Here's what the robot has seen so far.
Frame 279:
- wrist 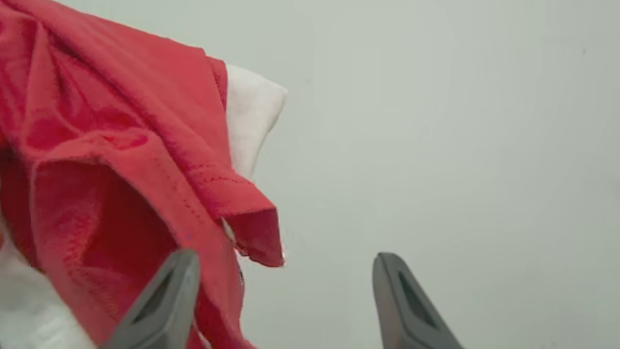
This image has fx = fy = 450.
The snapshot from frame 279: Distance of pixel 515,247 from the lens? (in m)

0.592

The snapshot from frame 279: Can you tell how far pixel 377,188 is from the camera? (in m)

0.630

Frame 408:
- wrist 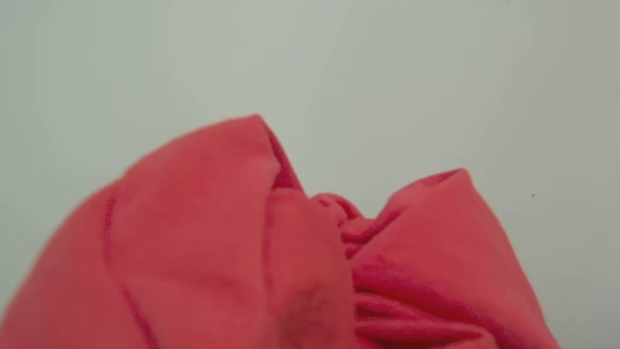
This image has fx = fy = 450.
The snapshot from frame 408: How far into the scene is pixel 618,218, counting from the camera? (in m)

0.790

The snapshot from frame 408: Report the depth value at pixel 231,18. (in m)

0.619

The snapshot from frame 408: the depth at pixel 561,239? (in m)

0.772

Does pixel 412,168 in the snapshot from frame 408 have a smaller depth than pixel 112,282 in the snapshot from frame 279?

no

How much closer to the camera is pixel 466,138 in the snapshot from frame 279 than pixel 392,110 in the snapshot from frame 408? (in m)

0.101

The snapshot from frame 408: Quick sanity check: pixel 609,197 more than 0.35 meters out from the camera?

yes

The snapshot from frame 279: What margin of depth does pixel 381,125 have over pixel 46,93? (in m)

0.477

